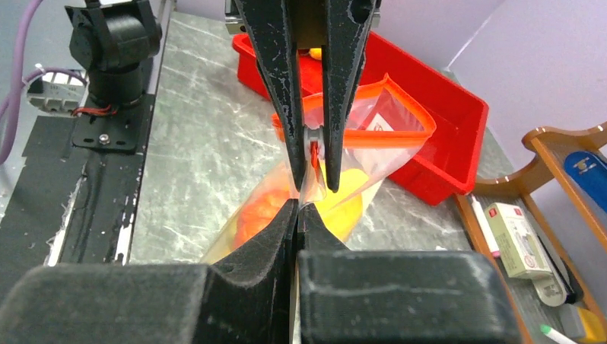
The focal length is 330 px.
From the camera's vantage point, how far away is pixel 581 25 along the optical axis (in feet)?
1.95

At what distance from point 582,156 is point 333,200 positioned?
1.450 ft

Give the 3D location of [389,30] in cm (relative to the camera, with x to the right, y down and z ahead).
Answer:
(20.8, -33.9, 78.1)

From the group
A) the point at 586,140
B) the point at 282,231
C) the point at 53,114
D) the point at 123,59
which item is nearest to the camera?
the point at 282,231

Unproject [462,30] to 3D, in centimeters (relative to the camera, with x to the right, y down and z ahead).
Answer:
(39.8, -35.4, 80.8)

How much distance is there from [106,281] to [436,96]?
73.5cm

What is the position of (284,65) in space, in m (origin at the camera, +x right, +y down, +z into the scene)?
(-0.007, -0.041, 0.125)

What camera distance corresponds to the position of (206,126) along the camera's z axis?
0.49 meters

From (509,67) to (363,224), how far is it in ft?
1.81

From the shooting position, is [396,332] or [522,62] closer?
[396,332]

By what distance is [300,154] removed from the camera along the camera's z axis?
0.474ft

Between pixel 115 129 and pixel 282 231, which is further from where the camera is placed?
pixel 115 129

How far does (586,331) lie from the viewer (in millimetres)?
436

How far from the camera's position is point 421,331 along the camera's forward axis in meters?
0.03

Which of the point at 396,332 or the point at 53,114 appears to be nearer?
the point at 396,332

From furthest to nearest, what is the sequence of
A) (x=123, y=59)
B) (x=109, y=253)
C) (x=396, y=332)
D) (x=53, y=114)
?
1. (x=53, y=114)
2. (x=123, y=59)
3. (x=109, y=253)
4. (x=396, y=332)

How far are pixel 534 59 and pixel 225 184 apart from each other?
2.234ft

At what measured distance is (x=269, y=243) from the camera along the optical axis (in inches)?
3.76

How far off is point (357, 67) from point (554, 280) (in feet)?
1.69

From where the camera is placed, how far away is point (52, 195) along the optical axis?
14.27 inches

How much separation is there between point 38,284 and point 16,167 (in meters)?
0.44

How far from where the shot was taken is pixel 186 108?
0.50 m

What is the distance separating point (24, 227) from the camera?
0.34 m
